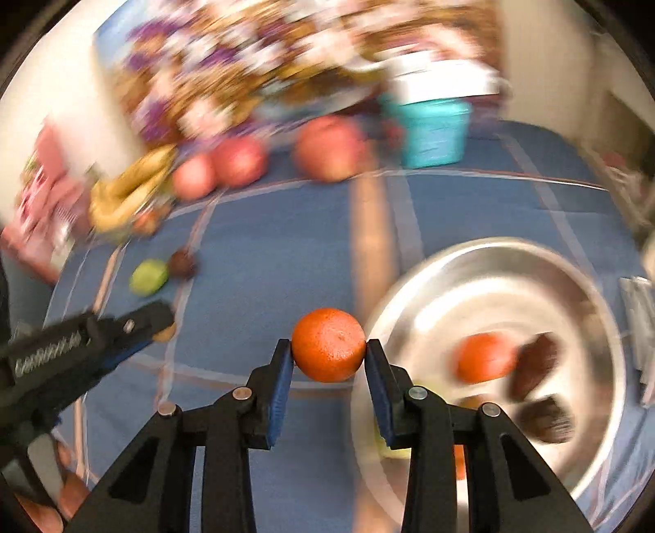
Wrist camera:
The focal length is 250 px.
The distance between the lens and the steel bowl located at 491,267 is 0.171 meters.
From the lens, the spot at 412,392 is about 0.075 meters away.
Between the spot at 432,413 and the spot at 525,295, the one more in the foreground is the spot at 432,413.
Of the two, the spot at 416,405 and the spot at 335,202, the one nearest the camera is the spot at 416,405.
